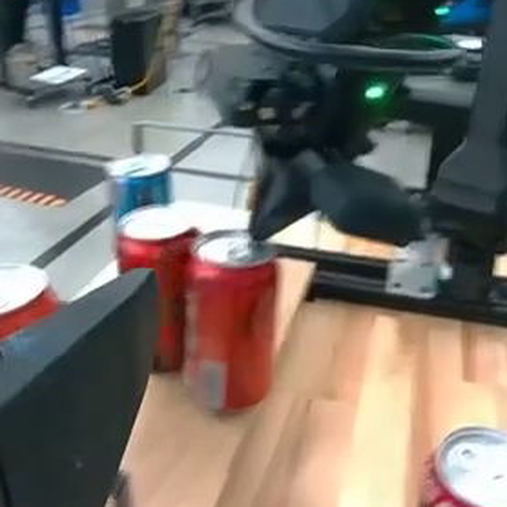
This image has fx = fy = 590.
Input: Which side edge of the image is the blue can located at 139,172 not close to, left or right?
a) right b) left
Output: a
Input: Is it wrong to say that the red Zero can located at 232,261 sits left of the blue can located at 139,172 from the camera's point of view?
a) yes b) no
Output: a
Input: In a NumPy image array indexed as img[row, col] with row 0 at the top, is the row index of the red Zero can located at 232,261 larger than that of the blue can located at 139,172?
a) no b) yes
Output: b
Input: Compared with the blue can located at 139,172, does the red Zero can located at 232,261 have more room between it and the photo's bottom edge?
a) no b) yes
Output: a
